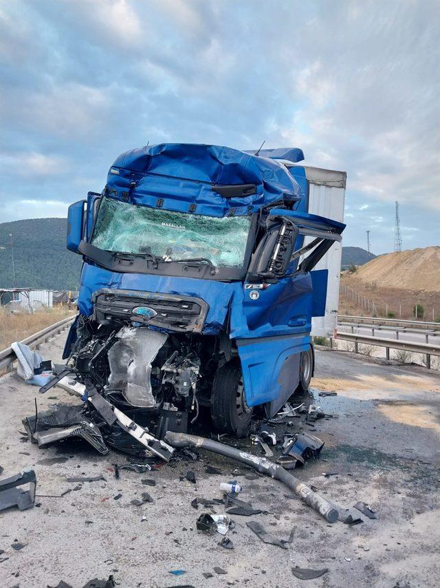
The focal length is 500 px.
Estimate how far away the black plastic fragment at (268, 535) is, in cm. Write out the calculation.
Endpoints: (247, 522), (283, 549)
Actual size ≈ 31.5 cm
Size in pixels = sqrt((283 - 247)^2 + (549 - 522)^2) = 45 px
Distance from the camera = focal length * actual size / size in pixels = 500 * 31.5 / 45 = 350.0 cm
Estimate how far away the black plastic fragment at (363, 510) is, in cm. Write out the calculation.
Endpoints: (356, 502), (376, 518)
Actual size ≈ 20.5 cm
Size in pixels = sqrt((376 - 356)^2 + (518 - 502)^2) = 26 px
Distance from the camera = focal length * actual size / size in pixels = 500 * 20.5 / 26 = 394.2 cm
